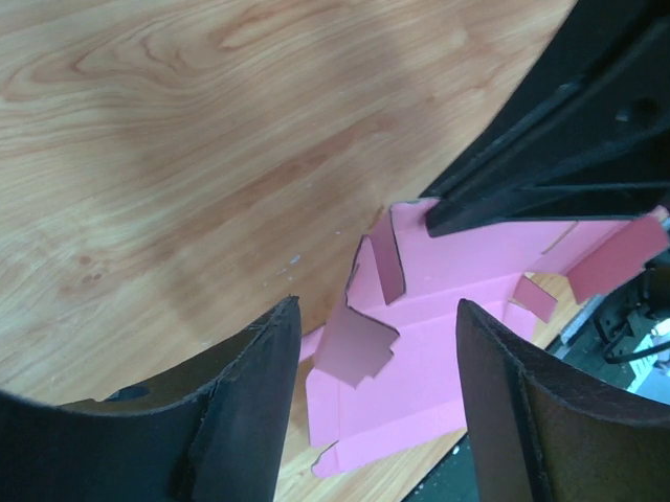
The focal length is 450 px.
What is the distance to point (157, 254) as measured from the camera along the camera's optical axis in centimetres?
28.8

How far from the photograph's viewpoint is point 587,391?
7.4cm

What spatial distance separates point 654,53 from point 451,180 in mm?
68

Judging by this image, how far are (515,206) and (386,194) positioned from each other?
0.669ft

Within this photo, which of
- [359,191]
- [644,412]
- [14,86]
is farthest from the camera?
[359,191]

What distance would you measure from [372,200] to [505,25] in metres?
0.221

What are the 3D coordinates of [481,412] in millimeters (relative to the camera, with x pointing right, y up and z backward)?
(36, -40, -109)

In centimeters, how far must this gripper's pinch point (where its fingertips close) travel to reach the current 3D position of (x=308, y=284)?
18.1

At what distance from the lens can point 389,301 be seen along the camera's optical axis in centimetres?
15.1

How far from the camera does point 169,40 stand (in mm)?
292

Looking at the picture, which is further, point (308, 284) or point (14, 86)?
point (308, 284)

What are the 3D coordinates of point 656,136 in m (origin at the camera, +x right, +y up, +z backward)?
(0.098, 0.035, -0.127)

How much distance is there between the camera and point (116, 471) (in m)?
0.054

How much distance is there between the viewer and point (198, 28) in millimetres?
298

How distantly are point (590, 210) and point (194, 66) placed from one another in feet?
0.829

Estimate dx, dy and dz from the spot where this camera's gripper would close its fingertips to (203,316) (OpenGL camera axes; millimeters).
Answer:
(-97, -23, -150)

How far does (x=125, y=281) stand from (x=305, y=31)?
0.683 feet

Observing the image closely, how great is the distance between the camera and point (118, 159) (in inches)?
11.04

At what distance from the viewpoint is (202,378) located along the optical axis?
85 millimetres

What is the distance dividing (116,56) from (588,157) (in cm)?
27.1

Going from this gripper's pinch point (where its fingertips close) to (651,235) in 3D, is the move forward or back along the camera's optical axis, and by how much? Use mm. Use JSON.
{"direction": "forward", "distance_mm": 76}

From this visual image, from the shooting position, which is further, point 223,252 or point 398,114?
point 398,114

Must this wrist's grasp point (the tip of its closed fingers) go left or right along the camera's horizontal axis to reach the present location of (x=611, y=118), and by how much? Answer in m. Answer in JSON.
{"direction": "right", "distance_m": 0.055}

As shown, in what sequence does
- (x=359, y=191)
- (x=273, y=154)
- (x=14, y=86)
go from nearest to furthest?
(x=14, y=86) → (x=273, y=154) → (x=359, y=191)

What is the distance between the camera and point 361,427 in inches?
12.00

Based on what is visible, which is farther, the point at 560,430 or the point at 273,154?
the point at 273,154

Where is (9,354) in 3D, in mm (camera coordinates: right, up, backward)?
(-173, -55, -259)
